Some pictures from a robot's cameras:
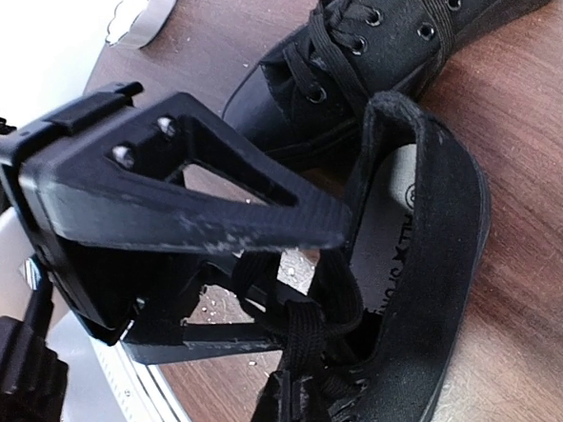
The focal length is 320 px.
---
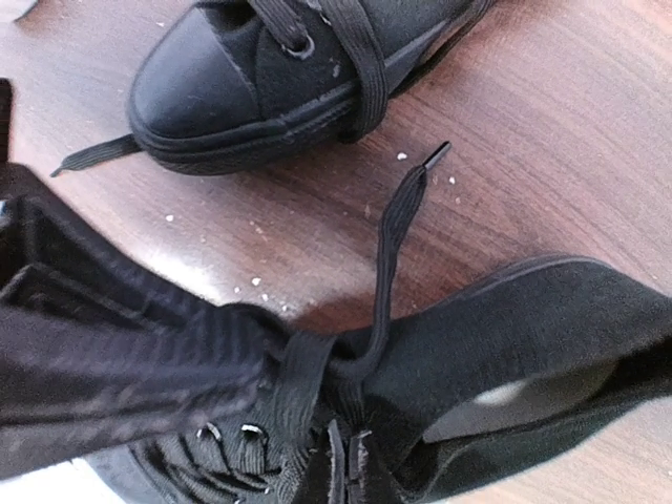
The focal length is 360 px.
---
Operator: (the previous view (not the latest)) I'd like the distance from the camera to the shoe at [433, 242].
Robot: 10.2 cm.
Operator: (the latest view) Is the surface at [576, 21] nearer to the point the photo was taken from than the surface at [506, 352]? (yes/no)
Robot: No.
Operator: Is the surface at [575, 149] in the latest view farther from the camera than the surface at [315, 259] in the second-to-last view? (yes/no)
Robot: No.
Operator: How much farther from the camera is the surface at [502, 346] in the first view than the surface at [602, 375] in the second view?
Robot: 2.9 cm.
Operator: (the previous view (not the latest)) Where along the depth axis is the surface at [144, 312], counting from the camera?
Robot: 11.7 cm.
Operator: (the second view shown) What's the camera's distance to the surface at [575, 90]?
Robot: 11.9 cm.
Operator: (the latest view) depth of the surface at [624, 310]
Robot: 6.7 cm.
